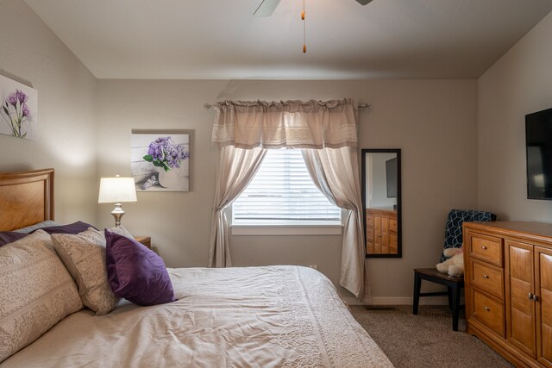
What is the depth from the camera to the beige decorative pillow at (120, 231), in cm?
216.0
